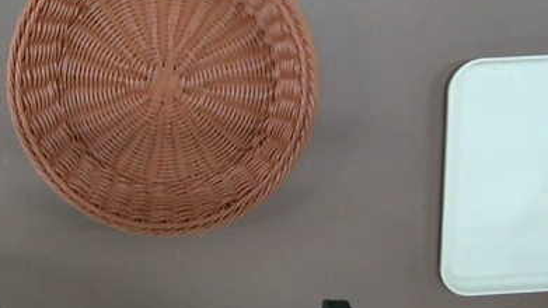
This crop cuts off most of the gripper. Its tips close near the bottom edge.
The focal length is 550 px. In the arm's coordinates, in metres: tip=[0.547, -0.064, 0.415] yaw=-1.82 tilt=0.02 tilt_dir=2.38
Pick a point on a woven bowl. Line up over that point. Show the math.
Woven bowl: pixel (163, 56)
Where the gripper would land: (195, 112)
Gap right in the image ≈ -0.032 m
Gap up in the image ≈ 0.057 m
Image right, in the arm's axes = (cos(yaw), sin(yaw)) = (cos(-1.82), sin(-1.82)) = (-0.247, -0.969)
Image up, in the arm's axes = (-sin(yaw), cos(yaw)) = (0.969, -0.247)
Move = gap right * image right + gap up * image up = -0.032 * (-0.247, -0.969) + 0.057 * (0.969, -0.247) = (0.063, 0.017) m
Goal = tip + move = (0.547, -0.064) + (0.063, 0.017) = (0.610, -0.047) m
Distance to move = sqrt(0.063^2 + 0.017^2) = 0.065 m
Lined up already (within 0.02 m)? 0.065 >= 0.02, so no
